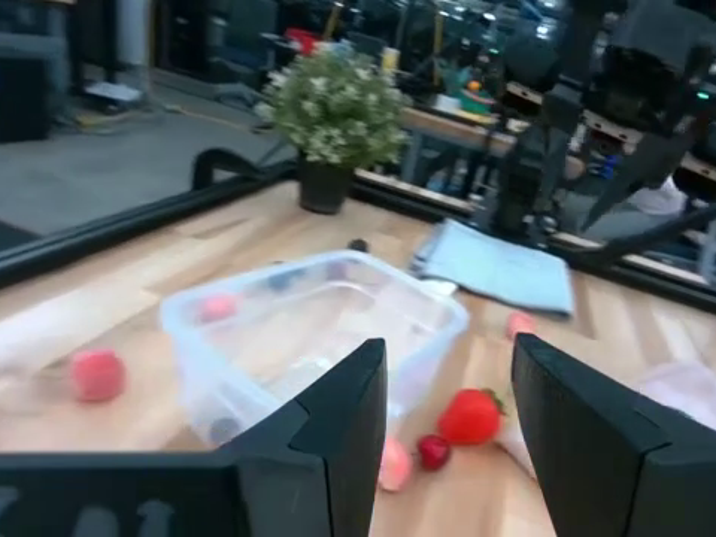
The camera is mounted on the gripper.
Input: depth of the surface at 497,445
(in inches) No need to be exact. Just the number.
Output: 13
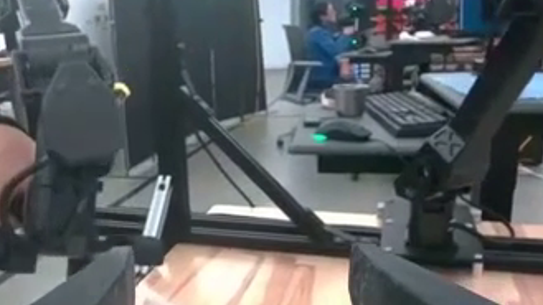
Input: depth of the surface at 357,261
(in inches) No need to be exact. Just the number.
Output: 4
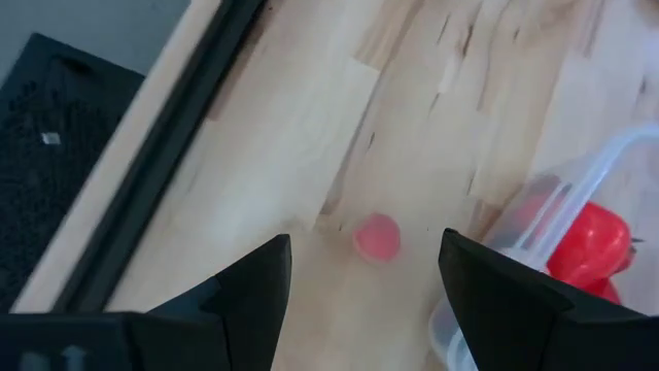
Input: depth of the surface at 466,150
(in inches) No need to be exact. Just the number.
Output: 10
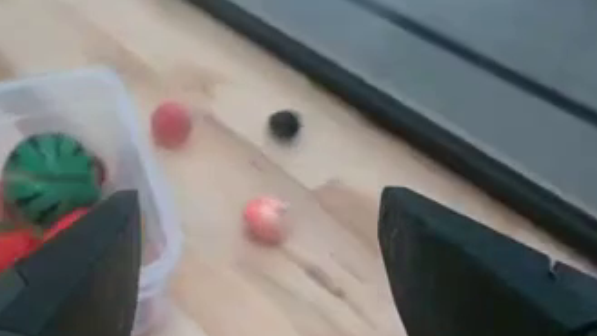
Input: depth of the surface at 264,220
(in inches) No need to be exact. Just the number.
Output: 16
